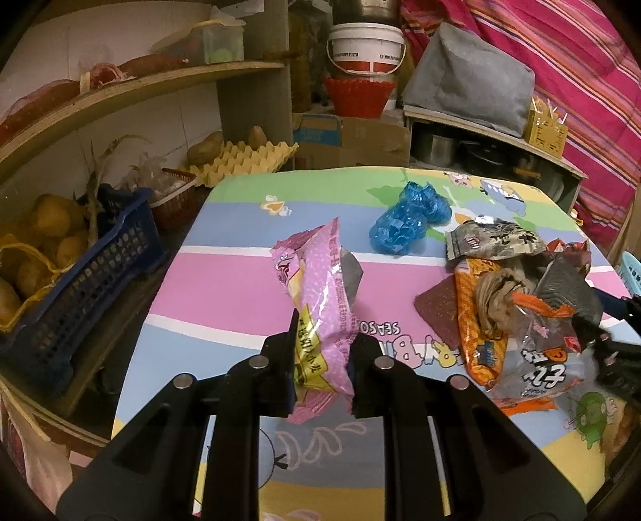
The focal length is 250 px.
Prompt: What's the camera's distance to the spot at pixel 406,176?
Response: 37.6 cm.

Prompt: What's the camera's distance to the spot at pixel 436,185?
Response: 36.5 cm.

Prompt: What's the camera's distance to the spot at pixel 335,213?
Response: 31.1 cm.

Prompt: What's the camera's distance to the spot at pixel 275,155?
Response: 63.6 cm.

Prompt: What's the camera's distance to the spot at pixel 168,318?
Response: 19.3 cm.

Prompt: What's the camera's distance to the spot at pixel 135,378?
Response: 14.4 cm.

